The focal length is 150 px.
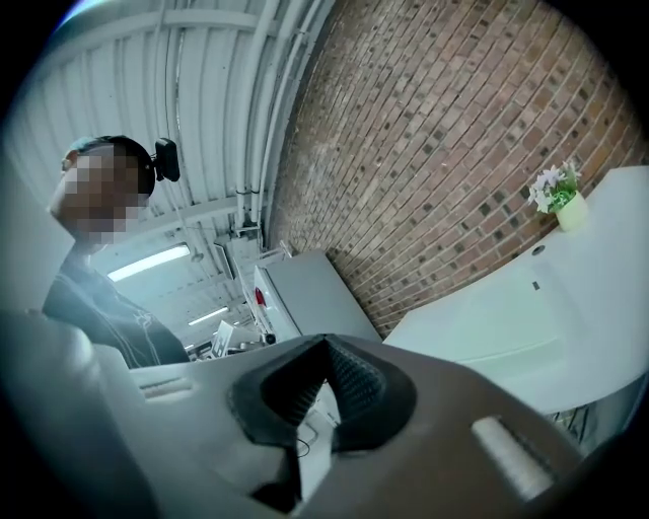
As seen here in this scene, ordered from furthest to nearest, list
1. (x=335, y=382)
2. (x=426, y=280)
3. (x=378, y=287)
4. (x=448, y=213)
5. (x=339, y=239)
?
(x=339, y=239)
(x=378, y=287)
(x=426, y=280)
(x=448, y=213)
(x=335, y=382)

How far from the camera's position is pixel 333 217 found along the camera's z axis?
1.14 meters

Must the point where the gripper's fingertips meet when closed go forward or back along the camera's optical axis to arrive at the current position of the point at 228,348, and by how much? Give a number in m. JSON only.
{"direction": "forward", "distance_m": 0.080}

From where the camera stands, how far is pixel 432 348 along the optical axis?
40.4 cm

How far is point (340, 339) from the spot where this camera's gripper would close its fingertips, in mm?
20

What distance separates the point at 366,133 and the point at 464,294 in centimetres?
94.9

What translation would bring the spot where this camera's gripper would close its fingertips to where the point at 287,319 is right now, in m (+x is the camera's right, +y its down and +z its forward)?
(-0.214, 0.314, 0.766)

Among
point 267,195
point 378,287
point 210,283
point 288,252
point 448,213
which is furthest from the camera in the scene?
point 210,283

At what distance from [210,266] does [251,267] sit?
171.7 cm

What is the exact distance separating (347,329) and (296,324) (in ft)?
1.17

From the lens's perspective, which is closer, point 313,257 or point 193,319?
point 313,257

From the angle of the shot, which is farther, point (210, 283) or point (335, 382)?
point (210, 283)

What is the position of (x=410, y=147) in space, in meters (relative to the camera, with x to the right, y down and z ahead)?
(0.401, -0.520, 0.570)

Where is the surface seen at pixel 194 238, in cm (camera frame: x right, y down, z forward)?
(-197.9, -30.4, 192.0)

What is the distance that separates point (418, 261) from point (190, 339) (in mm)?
5154

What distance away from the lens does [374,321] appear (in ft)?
3.76

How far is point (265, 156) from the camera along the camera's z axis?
126.8cm

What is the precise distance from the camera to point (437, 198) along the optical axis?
57.0 cm

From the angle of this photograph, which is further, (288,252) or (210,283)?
(210,283)

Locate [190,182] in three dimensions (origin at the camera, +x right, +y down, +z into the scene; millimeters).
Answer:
(-1555, -879, 1335)

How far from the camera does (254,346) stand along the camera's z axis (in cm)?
21.1

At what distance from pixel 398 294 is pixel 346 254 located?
472mm

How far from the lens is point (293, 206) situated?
1.53 metres

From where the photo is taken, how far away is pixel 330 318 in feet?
3.25

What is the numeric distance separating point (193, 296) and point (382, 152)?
4026 millimetres

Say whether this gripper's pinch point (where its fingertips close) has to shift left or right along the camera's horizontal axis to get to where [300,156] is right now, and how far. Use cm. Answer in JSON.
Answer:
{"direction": "left", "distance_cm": 19.7}

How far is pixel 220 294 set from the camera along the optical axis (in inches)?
126.46
